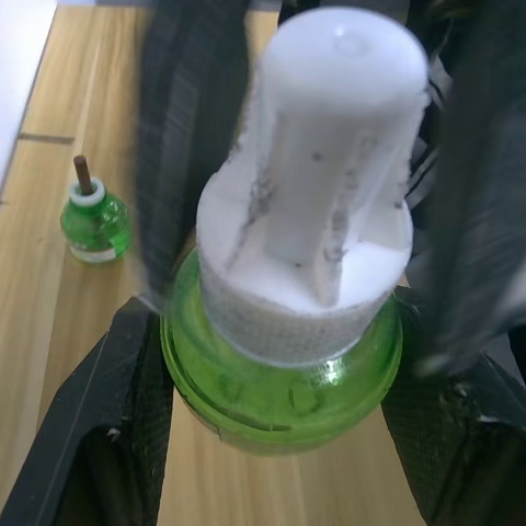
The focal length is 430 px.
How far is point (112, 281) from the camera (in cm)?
27.9
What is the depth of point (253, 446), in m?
0.07
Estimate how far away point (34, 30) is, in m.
0.40
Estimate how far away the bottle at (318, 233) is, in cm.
5.6
